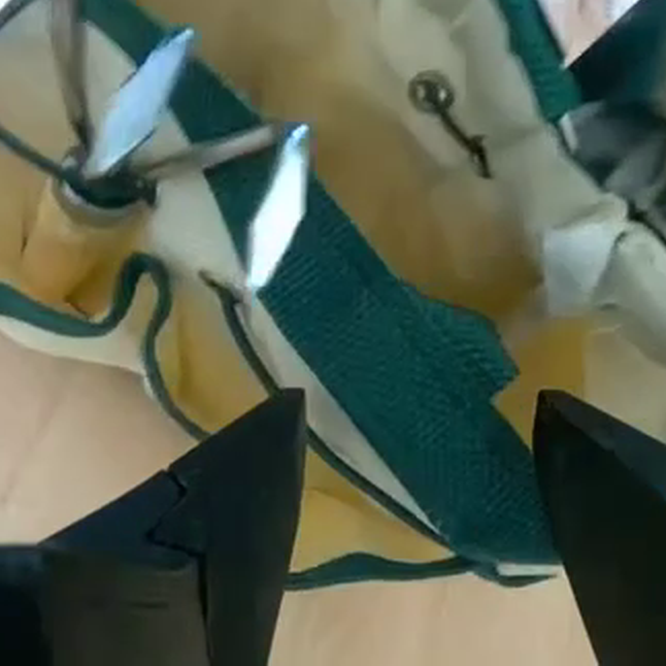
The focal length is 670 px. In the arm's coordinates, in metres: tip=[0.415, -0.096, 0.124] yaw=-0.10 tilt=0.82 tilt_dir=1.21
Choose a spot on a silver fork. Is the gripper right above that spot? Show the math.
Silver fork: pixel (135, 120)
Going straight down, the gripper lands at: (418, 417)
Gap right in the picture ≈ -0.049 m
Gap up in the picture ≈ 0.041 m
Picture right, in the arm's axes = (cos(yaw), sin(yaw)) = (cos(-0.10), sin(-0.10)) = (0.995, -0.100)
Picture up, in the arm's axes = (-sin(yaw), cos(yaw)) = (0.100, 0.995)
Move = gap right · picture right + gap up · picture up = -0.049 · (0.995, -0.100) + 0.041 · (0.100, 0.995) = (-0.045, 0.046) m
Target = tip + move = (0.415, -0.096) + (-0.045, 0.046) = (0.370, -0.050) m
Length of the move = √((-0.045)² + 0.046²) = 0.064 m
Lined up (within 0.02 m)? 0.064 ≥ 0.02, so no
